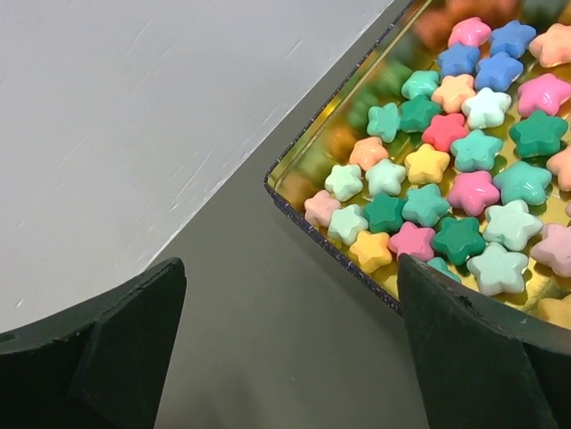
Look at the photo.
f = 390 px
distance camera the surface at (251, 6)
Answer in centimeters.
About 26.6 cm from the camera.
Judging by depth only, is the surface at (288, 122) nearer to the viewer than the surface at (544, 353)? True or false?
False.
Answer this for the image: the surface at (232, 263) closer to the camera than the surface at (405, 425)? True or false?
False.
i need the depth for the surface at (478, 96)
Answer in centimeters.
Its depth is about 21.0 cm.
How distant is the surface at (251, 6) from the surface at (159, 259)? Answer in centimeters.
About 20.8 cm.
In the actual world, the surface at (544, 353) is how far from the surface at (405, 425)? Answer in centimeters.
Just about 13.7 cm.
